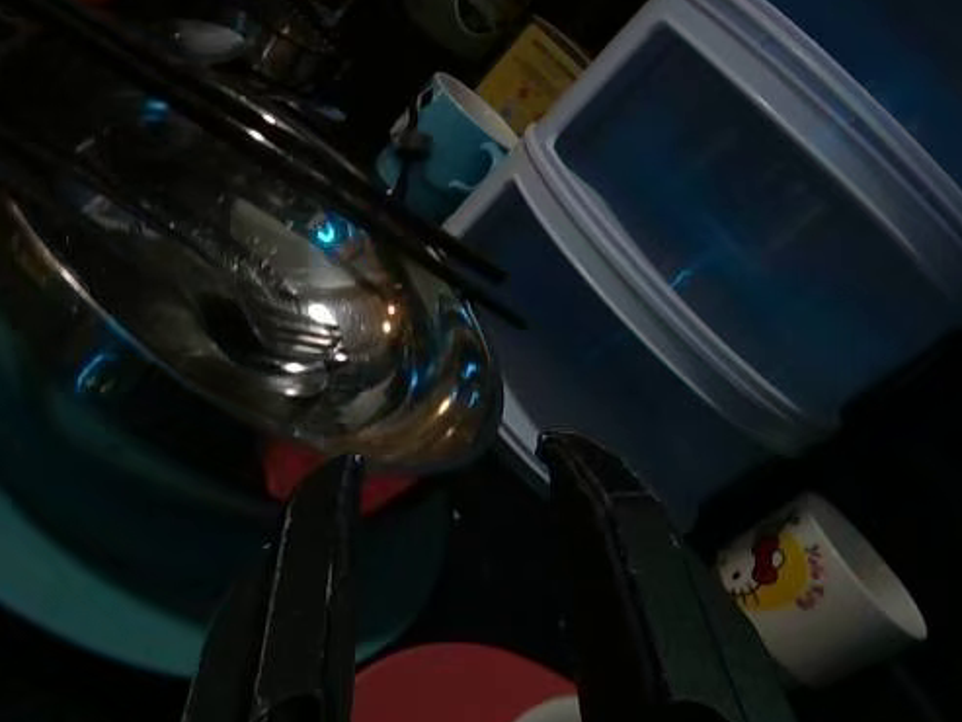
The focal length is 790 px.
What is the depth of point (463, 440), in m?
0.215
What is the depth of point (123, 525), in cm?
21.5
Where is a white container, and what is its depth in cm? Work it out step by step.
Location: (822, 239)
Edges: (601, 53), (909, 360)
Size in pixels = √((909 - 601)² + (360 - 53)²) = 435 px
Physical size ≈ 21.3 cm
Depth = focal length × physical size / size in pixels = 790 × 21.3 / 435 = 38.7 cm
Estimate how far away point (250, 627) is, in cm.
7.3
